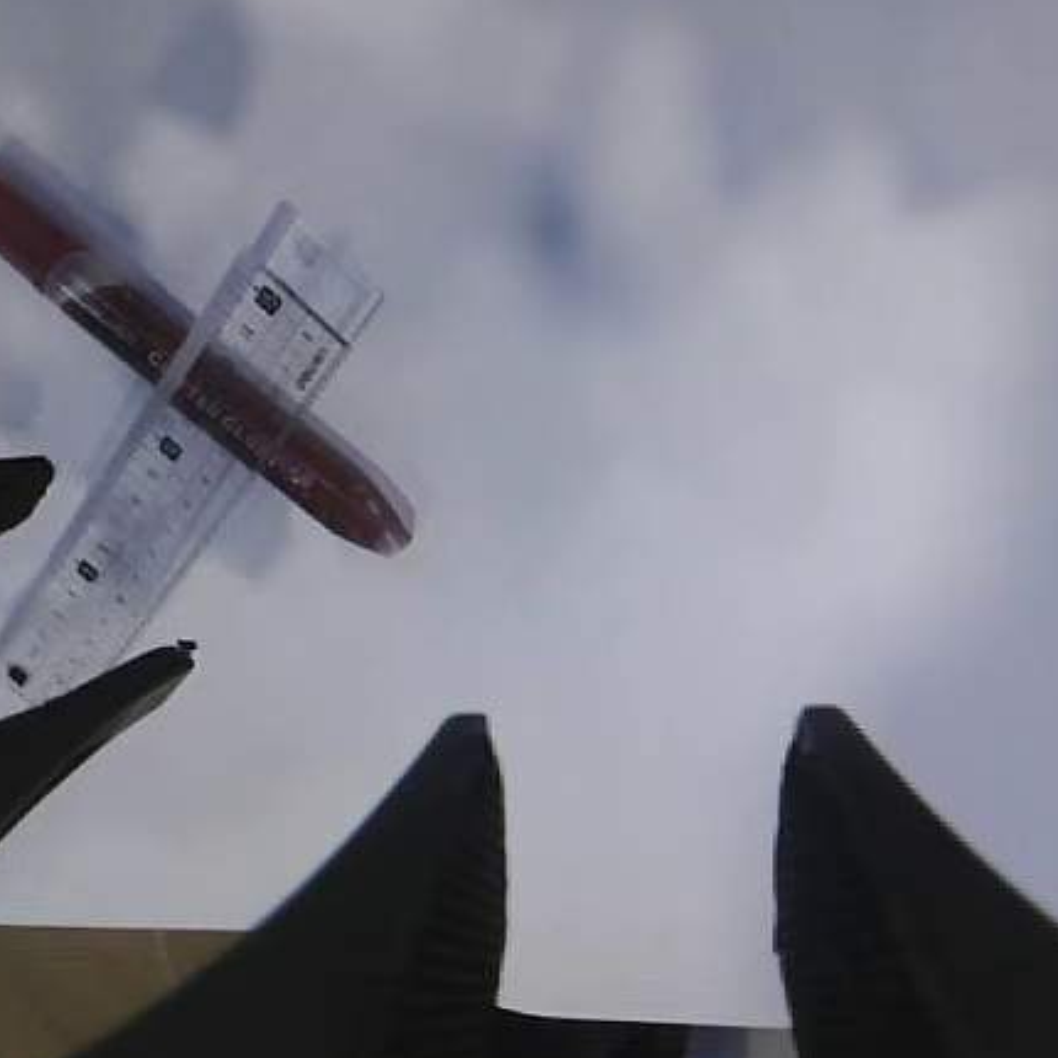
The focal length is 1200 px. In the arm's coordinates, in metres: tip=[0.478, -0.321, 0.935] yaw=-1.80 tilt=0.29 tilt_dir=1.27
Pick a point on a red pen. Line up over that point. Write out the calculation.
Red pen: at (321, 471)
Spot straight below the gripper: (819, 360)
Error right in the picture ≈ -0.108 m
Error up in the picture ≈ -0.032 m
Picture right, in the arm's axes = (cos(yaw), sin(yaw)) = (cos(-1.80), sin(-1.80)) = (-0.227, -0.974)
Picture up, in the arm's axes = (-sin(yaw), cos(yaw)) = (0.974, -0.227)
Move = error right * picture right + error up * picture up = -0.108 * (-0.227, -0.974) + (-0.032) * (0.974, -0.227) = (-0.007, 0.112) m
Goal = tip + move = (0.478, -0.321) + (-0.007, 0.112) = (0.471, -0.209) m
Length of the move = sqrt((-0.007)^2 + 0.112^2) = 0.112 m
Lined up to begin with (within 0.02 m)? 0.112 >= 0.02, so no
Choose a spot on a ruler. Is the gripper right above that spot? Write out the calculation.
Ruler: at (286, 316)
Spot straight below the gripper: (819, 360)
Error right in the picture ≈ -0.107 m
Error up in the picture ≈ 0.006 m
Picture right, in the arm's axes = (cos(yaw), sin(yaw)) = (cos(-1.80), sin(-1.80)) = (-0.227, -0.974)
Picture up, in the arm's axes = (-sin(yaw), cos(yaw)) = (0.974, -0.227)
Move = error right * picture right + error up * picture up = -0.107 * (-0.227, -0.974) + 0.006 * (0.974, -0.227) = (0.030, 0.103) m
Goal = tip + move = (0.478, -0.321) + (0.030, 0.103) = (0.508, -0.218) m
Length of the move = sqrt(0.030^2 + 0.103^2) = 0.107 m
Lined up (within 0.02 m)? 0.107 >= 0.02, so no
